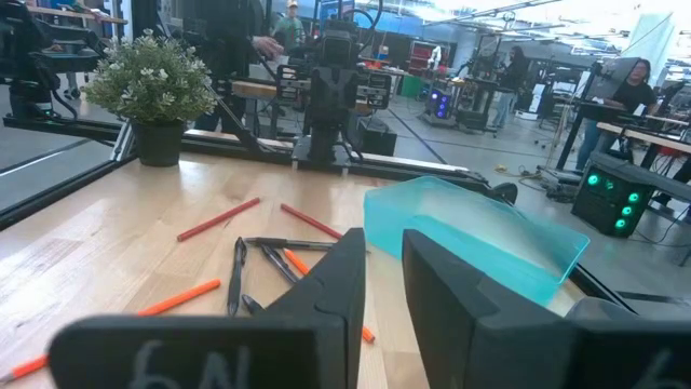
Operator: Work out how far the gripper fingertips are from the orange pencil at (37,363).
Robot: 85 millimetres
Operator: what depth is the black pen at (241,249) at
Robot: 427 millimetres
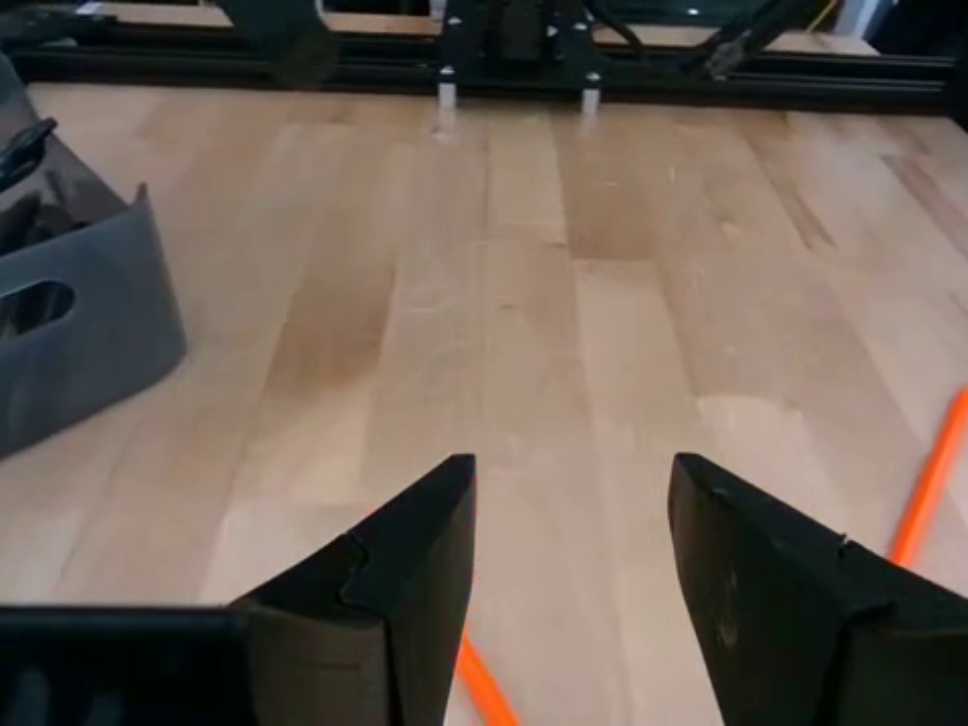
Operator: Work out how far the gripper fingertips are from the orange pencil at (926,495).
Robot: 213 millimetres
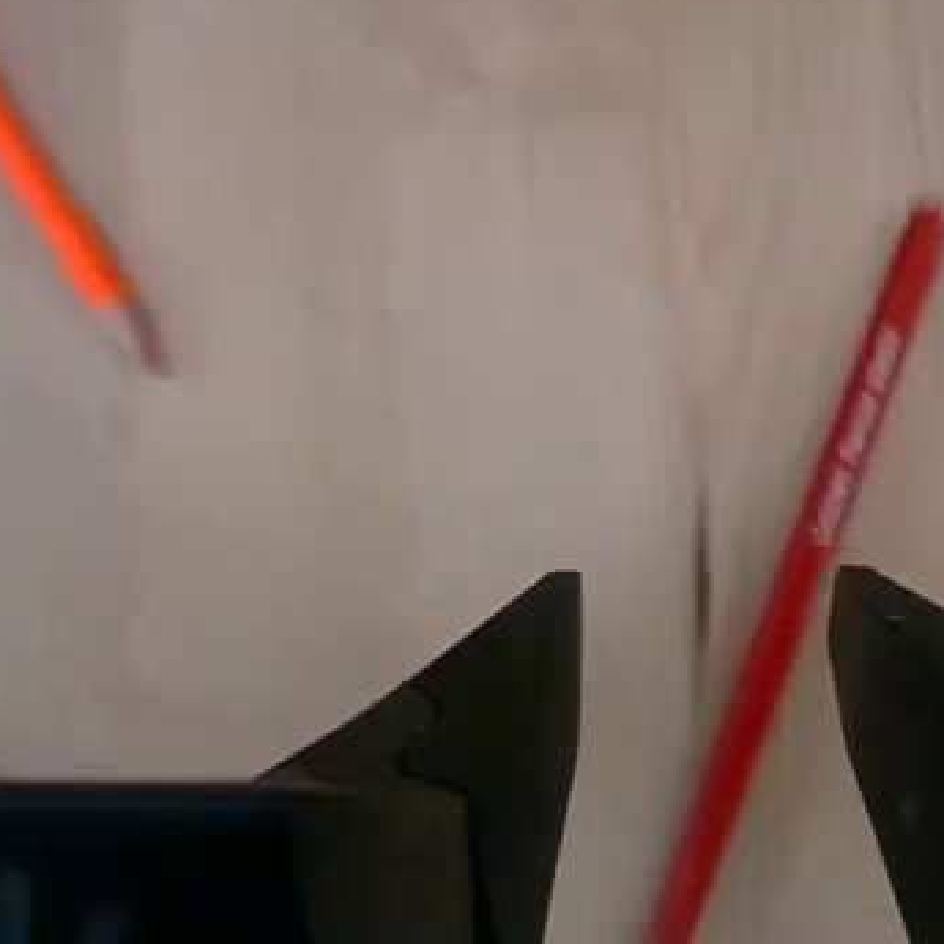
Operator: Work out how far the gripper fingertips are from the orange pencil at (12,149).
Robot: 151 millimetres
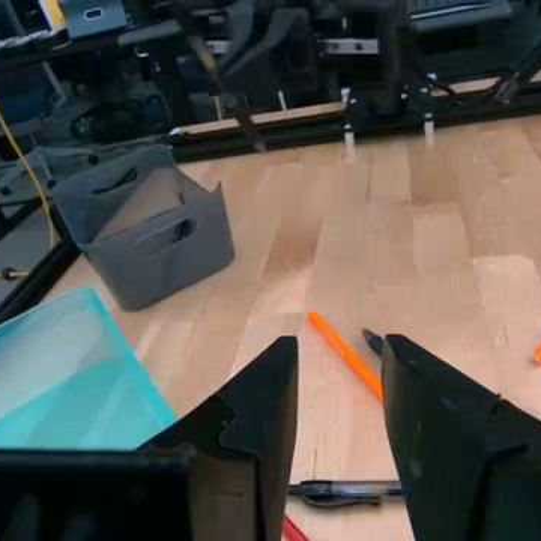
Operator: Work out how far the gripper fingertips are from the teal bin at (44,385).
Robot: 367 millimetres
